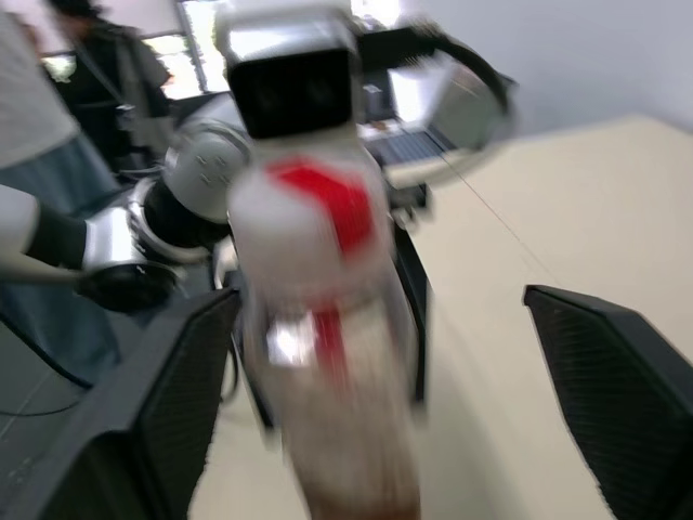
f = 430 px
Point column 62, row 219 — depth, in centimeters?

It's 30.1 cm away.

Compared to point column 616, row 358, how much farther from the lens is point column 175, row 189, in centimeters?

My estimate is 19.1 cm.

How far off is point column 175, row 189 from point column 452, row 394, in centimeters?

It comes to 26.0 cm.

